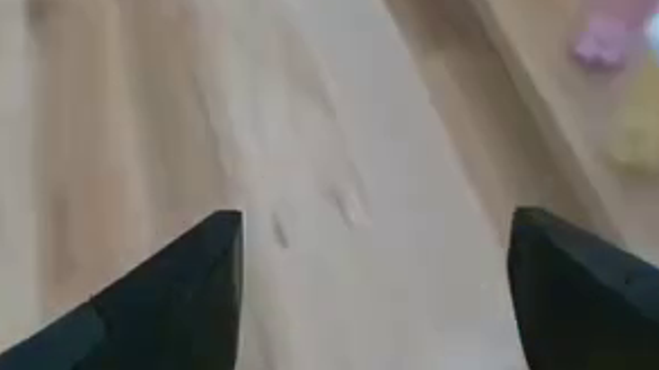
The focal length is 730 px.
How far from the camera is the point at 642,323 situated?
0.232ft

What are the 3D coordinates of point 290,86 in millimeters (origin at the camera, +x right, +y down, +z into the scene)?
(-18, -46, 333)

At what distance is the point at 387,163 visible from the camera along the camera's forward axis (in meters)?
0.311

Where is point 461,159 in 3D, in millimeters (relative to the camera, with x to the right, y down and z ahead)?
(56, -12, 311)

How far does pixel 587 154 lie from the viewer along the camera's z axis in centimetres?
25.7

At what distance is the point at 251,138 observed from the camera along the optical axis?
1.044ft

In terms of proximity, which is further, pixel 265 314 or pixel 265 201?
pixel 265 201

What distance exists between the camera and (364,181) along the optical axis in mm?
306

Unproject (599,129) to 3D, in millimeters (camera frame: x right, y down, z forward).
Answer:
(96, -20, 262)

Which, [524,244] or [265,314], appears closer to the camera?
[524,244]

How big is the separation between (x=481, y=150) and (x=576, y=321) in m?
0.235

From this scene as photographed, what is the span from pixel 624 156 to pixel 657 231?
2.8 cm

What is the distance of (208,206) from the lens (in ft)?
0.986

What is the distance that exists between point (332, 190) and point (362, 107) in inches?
1.79

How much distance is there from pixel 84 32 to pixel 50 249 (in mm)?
119

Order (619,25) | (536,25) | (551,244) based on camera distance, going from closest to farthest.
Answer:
(551,244)
(619,25)
(536,25)

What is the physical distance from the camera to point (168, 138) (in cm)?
31.9

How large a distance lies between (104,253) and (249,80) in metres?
0.103

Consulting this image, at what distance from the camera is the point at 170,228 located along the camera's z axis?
0.295 metres

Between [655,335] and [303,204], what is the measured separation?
0.235 metres

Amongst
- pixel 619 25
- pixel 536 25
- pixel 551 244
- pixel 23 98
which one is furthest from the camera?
pixel 23 98

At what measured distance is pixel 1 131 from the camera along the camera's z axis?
322mm

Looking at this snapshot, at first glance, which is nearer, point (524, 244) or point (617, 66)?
point (524, 244)
